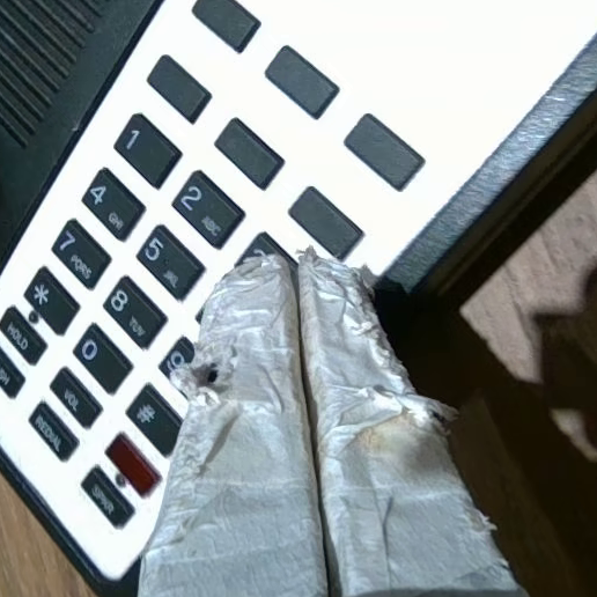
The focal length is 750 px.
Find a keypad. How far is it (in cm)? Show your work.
Location: (211, 213)
Endpoints: (184, 185), (231, 233)
Apparent size = √((231 − 184)² + (233 − 185)²) = 67 px
Physical size ≈ 1.6 cm
Depth = focal length × physical size ÷ apparent size = 750 × 1.6 ÷ 67 = 17.9 cm
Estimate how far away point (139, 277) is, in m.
0.18
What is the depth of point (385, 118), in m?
0.15
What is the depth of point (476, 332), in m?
0.18
